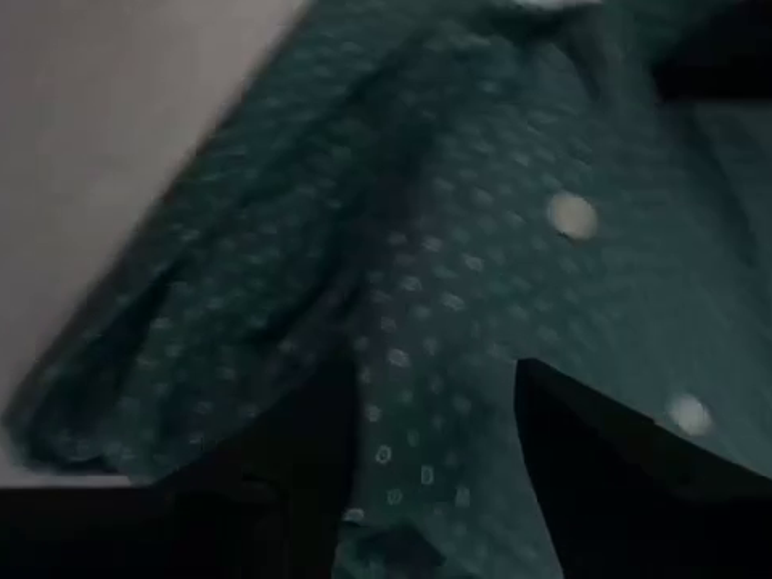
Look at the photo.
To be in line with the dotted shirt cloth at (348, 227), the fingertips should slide 2.6 centimetres to the left.
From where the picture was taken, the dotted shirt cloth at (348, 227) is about 15.7 centimetres away.
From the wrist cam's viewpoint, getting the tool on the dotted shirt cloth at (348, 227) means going up.
